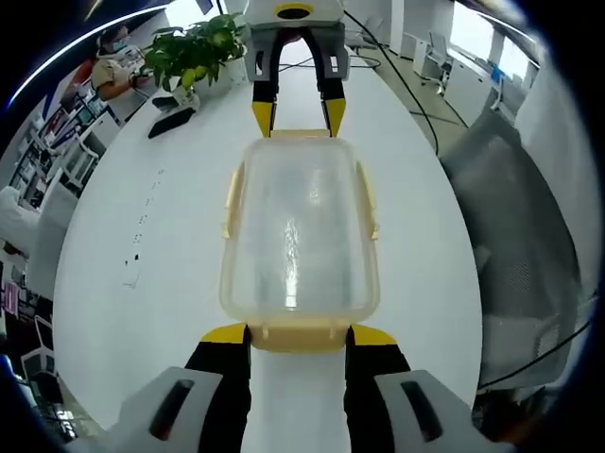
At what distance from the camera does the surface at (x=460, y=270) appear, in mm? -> The surface at (x=460, y=270) sits about 224 millimetres away.
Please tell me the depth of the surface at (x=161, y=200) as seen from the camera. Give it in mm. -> The camera is 330 millimetres from the surface at (x=161, y=200).
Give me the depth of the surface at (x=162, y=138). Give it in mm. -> That's 443 millimetres.
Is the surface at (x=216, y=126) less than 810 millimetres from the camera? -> yep
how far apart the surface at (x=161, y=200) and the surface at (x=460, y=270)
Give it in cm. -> The distance is about 54.6 centimetres.
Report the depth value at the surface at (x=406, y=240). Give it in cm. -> 25.3 centimetres from the camera.
